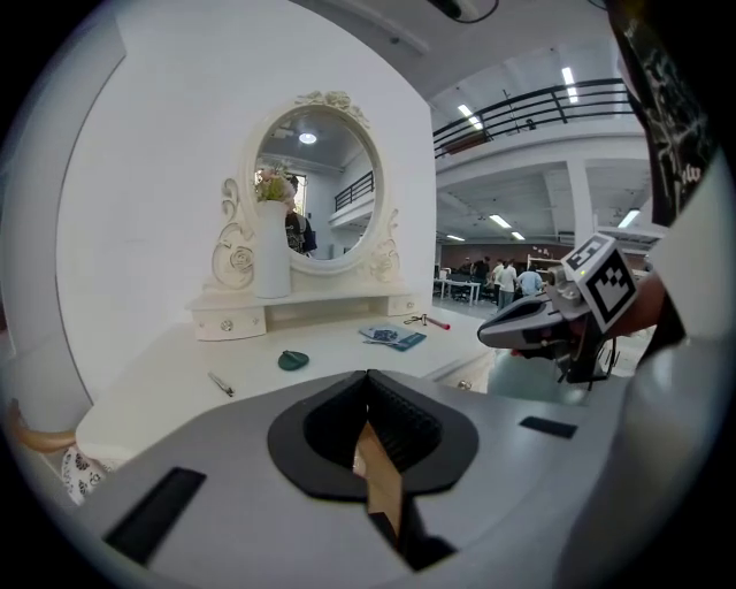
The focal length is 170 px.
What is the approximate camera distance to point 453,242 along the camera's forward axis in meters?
4.889

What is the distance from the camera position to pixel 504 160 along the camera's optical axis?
1.677 metres

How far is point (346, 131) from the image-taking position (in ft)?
1.683

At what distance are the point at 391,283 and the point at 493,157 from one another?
9.238 feet

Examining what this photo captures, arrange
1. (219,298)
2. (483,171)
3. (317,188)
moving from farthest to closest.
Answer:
1. (483,171)
2. (317,188)
3. (219,298)

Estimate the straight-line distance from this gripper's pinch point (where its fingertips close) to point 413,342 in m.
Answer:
0.299

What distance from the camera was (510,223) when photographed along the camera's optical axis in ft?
13.298

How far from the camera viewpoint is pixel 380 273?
0.666 metres

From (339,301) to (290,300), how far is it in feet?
0.692

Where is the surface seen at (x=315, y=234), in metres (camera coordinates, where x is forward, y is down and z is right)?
(0.534, -0.184, -0.160)

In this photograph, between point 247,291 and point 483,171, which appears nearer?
point 247,291

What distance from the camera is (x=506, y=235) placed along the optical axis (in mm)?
4317

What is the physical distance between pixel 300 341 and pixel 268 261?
0.665 ft

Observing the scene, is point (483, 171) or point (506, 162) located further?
point (483, 171)

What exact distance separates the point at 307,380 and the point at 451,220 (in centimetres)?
511.3

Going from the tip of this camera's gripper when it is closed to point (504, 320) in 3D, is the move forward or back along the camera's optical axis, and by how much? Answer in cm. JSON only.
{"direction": "forward", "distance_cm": 6.9}

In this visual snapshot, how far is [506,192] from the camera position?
2543mm

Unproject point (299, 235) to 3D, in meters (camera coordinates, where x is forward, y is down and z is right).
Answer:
(0.506, -0.173, -0.203)

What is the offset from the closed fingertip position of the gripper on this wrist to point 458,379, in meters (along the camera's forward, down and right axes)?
(0.211, 0.136, 0.191)

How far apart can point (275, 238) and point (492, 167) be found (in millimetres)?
3041

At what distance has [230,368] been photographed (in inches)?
9.30

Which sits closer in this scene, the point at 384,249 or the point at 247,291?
the point at 247,291

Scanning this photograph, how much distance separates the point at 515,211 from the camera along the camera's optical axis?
324.8 centimetres

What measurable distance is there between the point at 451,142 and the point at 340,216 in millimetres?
3485

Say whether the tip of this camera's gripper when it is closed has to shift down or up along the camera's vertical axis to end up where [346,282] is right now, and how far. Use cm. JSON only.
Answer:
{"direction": "up", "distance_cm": 8.2}

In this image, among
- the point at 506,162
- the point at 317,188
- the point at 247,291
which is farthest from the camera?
the point at 506,162

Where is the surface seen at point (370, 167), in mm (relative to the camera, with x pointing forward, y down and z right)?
(598, -487, 23)
